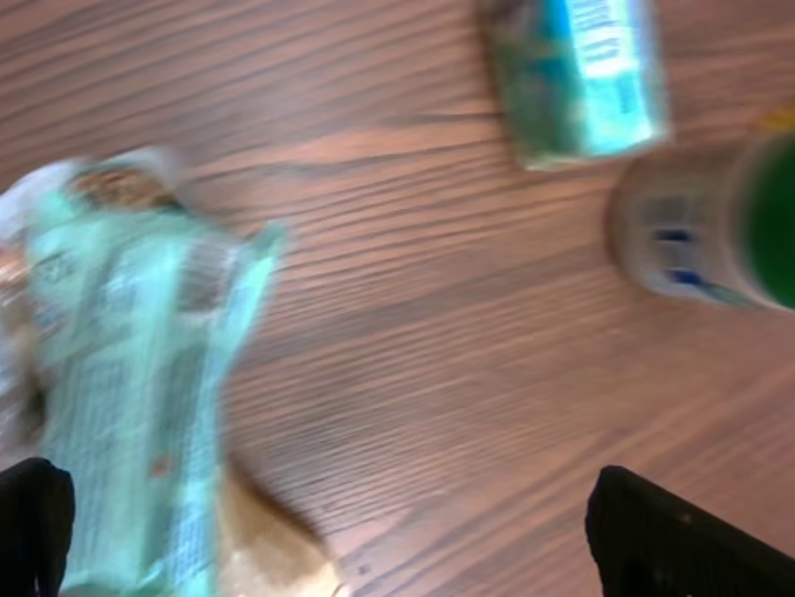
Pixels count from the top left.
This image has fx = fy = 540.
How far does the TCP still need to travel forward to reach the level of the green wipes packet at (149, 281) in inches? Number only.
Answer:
2.9
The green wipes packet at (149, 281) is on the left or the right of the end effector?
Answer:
left
